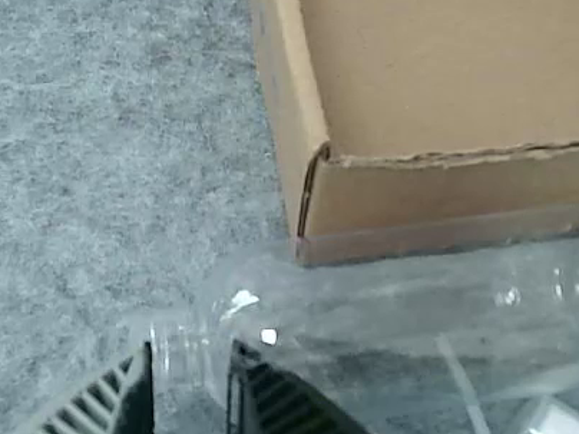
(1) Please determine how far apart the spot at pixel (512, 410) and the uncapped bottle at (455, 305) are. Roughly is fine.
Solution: They're about 0.04 metres apart.
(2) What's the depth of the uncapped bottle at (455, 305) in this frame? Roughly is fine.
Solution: The depth is 0.15 metres.
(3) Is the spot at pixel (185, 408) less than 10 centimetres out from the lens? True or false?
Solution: false
